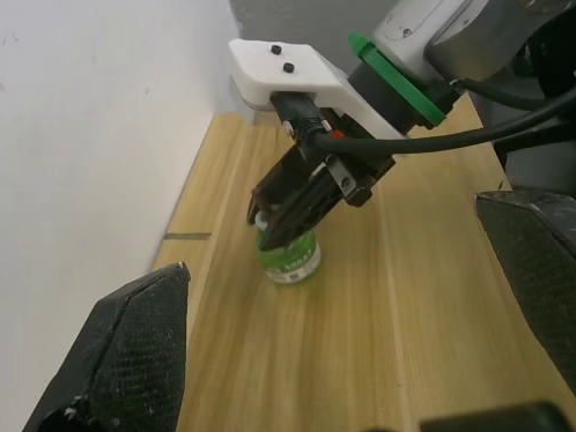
closest to cam between point (220, 138) and point (469, 56)? Answer in a sentence. -> That would be point (469, 56).
Range to point (140, 324)? Roughly is fine. Tell me briefly. -> About 81 millimeters.
distance camera point (298, 129)
Roughly is fine. Answer in a sentence. -> That's 217 millimeters.
